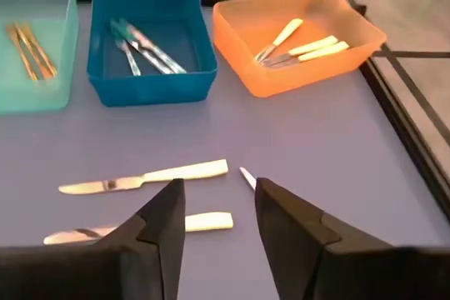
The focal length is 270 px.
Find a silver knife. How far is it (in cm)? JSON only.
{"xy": [204, 170], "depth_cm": 35.8}
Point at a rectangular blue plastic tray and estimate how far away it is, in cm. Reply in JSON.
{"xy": [167, 19], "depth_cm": 54.6}
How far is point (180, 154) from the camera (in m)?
0.380
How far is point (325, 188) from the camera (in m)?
0.367
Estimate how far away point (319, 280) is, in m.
0.061
